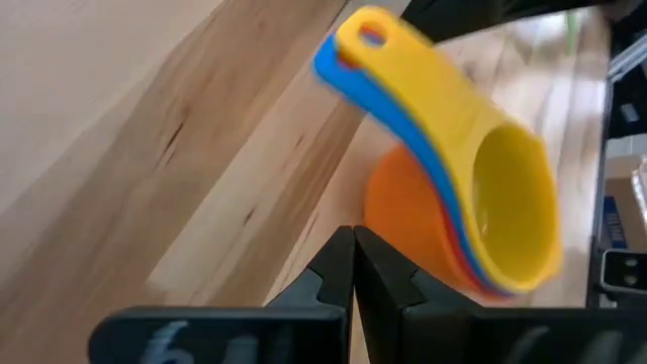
The camera sees the spot at pixel (298, 100) at a depth of 15.8 cm.
The photo places the spot at pixel (93, 291) at a depth of 10.3 cm.
Looking through the camera, the spot at pixel (425, 244) is about 13.6 cm away.
The spot at pixel (86, 176) has a depth from the camera of 10.6 cm.
The z-distance from the camera to the spot at pixel (95, 115) is 11.0 cm.
